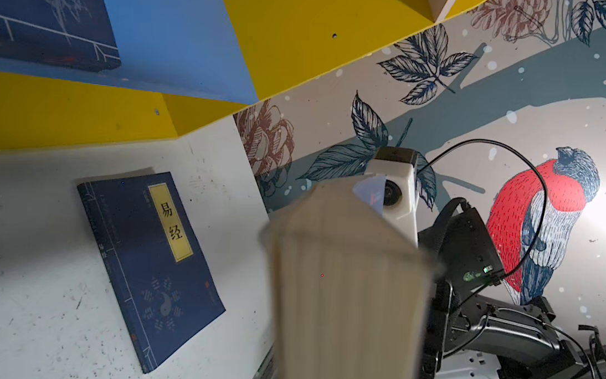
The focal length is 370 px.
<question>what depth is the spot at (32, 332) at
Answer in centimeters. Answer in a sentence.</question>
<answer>The spot at (32, 332) lies at roughly 29.8 cm from the camera.</answer>
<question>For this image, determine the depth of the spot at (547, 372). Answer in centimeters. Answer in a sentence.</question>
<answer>The camera is separated from the spot at (547, 372) by 45.9 cm.</answer>
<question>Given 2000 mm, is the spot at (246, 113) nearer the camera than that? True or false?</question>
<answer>True</answer>
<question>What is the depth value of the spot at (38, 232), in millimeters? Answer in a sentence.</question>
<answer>Seen from the camera, the spot at (38, 232) lies at a depth of 327 mm.</answer>
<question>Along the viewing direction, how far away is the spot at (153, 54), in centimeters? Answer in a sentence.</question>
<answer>In this image, the depth of the spot at (153, 54) is roughly 30.4 cm.</answer>
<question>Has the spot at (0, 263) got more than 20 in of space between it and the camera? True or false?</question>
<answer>False</answer>
